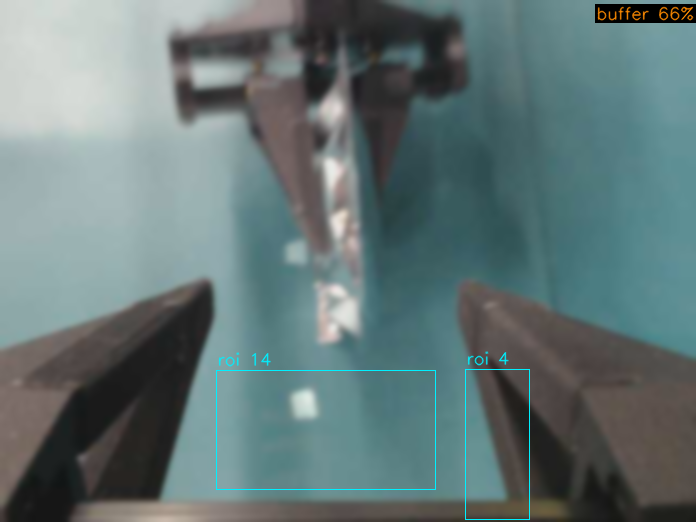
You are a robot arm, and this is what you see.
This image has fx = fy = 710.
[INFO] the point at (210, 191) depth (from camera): 42.5 centimeters
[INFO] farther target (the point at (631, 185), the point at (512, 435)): the point at (631, 185)
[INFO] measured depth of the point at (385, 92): 36.7 centimeters
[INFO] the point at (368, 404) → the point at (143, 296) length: 14.5 centimeters
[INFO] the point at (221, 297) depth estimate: 41.4 centimeters
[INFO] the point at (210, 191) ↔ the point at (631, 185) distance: 26.0 centimeters
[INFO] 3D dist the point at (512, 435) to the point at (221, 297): 30.4 centimeters
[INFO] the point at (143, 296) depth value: 41.2 centimeters
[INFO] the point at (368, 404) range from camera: 40.9 centimeters
